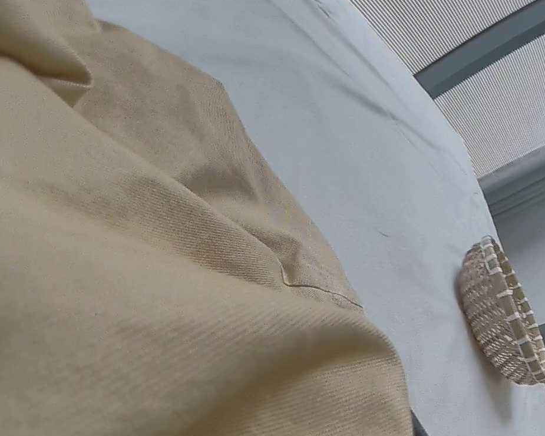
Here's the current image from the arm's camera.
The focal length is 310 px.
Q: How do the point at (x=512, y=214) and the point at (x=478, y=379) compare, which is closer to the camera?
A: The point at (x=478, y=379)
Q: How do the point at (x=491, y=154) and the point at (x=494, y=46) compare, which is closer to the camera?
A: The point at (x=494, y=46)
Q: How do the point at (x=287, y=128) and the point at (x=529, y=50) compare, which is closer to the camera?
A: The point at (x=287, y=128)
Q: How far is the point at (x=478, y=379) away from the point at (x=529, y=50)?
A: Approx. 139.2 cm
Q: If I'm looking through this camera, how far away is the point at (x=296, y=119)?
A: Approx. 32.9 cm
